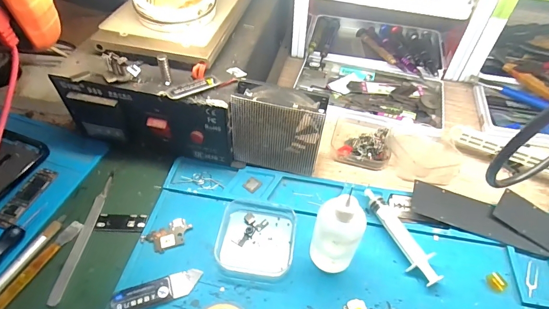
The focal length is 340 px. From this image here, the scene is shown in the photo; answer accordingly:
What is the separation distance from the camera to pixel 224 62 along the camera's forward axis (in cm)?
31.5

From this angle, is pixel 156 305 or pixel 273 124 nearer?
pixel 156 305

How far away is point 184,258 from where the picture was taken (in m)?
0.283

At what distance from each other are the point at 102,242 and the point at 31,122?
0.612 ft

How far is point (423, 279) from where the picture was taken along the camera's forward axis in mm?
274

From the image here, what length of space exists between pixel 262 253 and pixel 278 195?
0.198 feet

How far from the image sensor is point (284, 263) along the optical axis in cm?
28.1

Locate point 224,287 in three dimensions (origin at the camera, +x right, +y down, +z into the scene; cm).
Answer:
(-3.9, 10.4, 26.9)

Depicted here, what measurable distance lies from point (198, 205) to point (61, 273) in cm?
11.8

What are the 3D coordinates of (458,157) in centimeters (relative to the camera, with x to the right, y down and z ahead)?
(19.0, 0.3, 35.4)

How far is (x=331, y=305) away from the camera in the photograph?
262mm

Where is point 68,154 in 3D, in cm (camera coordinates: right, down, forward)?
(-20.8, 0.0, 34.6)

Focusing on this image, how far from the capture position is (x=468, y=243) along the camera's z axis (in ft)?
0.967

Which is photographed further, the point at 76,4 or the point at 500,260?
the point at 76,4

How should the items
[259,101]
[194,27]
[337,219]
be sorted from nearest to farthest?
[337,219]
[259,101]
[194,27]

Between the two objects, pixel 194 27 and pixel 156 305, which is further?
pixel 194 27

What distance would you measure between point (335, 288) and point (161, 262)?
0.142 meters

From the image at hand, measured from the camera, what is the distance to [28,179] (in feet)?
1.065

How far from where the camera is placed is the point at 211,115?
289 millimetres

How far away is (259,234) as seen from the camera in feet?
0.970

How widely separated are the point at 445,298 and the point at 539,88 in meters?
0.294

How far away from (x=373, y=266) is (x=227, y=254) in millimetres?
120

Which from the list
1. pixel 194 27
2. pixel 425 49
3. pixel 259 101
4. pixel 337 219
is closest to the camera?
pixel 337 219
